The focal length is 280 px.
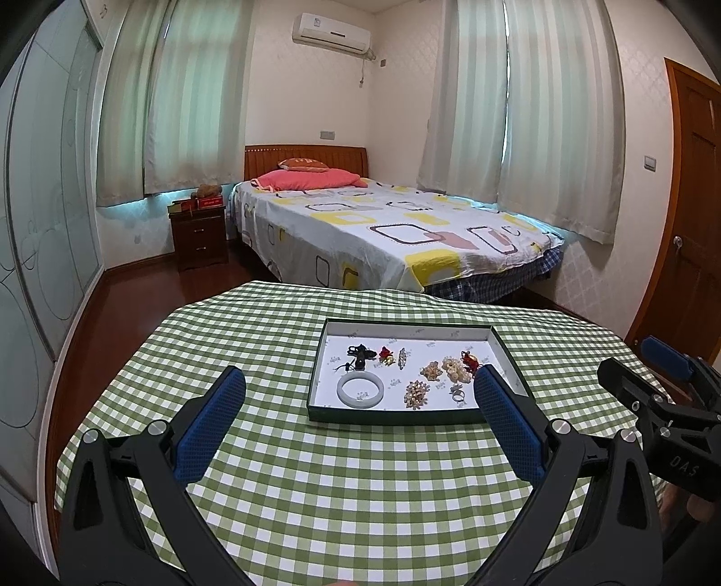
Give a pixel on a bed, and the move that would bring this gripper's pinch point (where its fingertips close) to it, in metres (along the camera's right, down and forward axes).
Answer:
[388, 235], offset (0.091, -0.222, 0.785)

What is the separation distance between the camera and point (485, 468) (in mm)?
273

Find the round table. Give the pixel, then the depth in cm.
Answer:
(343, 487), 25.6 cm

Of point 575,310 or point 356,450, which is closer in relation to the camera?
point 356,450

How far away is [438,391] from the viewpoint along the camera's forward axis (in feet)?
1.311

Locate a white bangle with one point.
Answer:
(361, 391)

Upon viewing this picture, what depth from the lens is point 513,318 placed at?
0.602m

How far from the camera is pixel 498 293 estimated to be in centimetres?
110.7

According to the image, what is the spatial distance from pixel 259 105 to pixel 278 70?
1.386ft

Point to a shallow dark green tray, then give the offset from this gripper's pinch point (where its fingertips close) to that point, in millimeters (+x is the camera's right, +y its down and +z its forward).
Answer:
(397, 416), offset (46, 125, 198)

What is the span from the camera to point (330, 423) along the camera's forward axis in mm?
340

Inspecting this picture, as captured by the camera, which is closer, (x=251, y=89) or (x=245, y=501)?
(x=245, y=501)

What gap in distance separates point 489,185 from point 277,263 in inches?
60.92

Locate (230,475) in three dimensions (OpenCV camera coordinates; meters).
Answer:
(-0.154, 0.217, 0.247)

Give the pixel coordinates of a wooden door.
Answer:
(690, 226)

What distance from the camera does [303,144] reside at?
242.8 cm

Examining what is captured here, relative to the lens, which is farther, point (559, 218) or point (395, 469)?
point (559, 218)

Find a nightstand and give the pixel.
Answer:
[198, 235]

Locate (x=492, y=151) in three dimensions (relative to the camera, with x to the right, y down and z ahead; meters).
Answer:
(0.935, -0.994, 1.635)

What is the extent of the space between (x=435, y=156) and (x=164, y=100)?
2312 mm

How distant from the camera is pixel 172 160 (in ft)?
5.522

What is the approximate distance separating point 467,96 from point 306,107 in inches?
60.55

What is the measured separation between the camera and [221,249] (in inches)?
79.65
